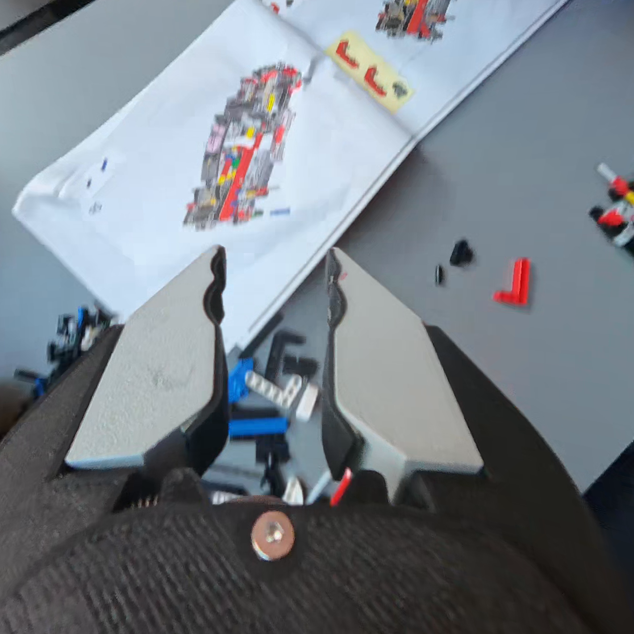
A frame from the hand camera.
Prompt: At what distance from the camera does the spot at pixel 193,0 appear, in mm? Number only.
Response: 288

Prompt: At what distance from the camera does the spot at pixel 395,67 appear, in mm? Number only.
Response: 314

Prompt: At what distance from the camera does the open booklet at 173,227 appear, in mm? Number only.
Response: 262

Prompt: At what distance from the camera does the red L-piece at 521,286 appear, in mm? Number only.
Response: 318

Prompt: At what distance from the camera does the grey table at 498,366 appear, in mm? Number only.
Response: 318

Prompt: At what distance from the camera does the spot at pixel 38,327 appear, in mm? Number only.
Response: 253

